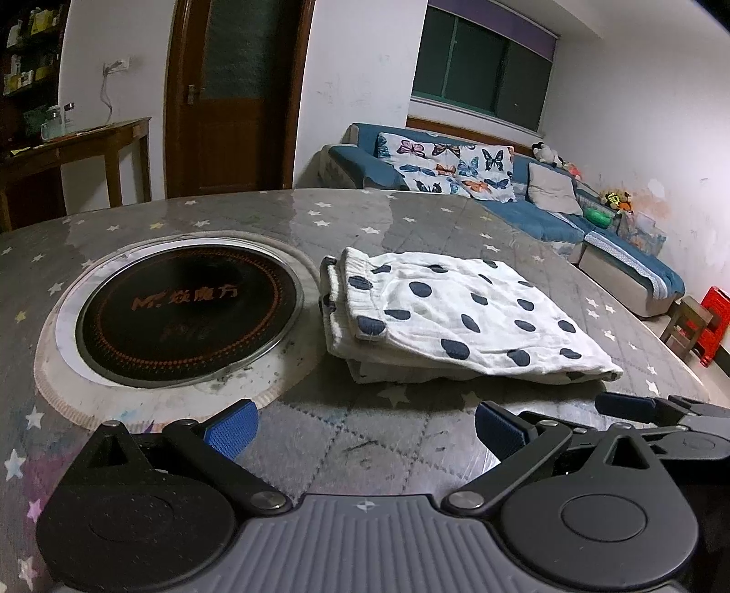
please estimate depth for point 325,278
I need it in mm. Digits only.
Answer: 278
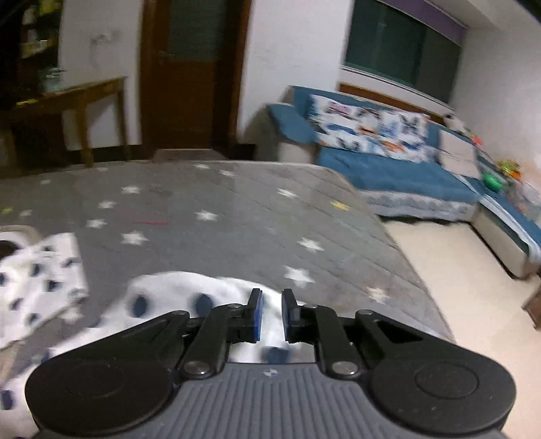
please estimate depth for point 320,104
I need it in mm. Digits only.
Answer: 1689
